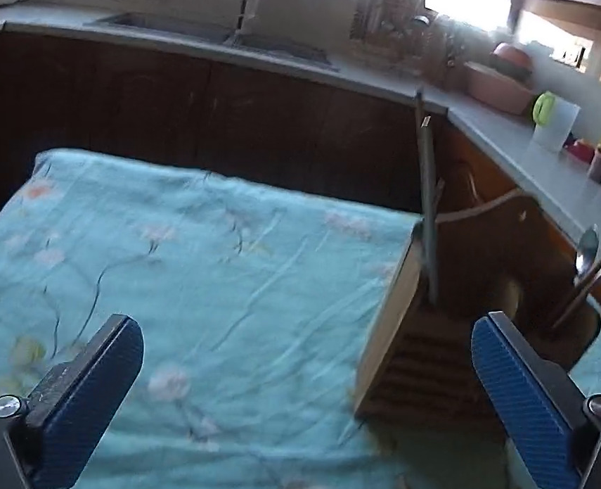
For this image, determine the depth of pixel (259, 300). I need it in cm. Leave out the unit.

39.7

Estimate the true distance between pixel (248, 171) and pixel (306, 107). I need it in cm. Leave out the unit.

26.4

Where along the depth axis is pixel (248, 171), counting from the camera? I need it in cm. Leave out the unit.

129.9

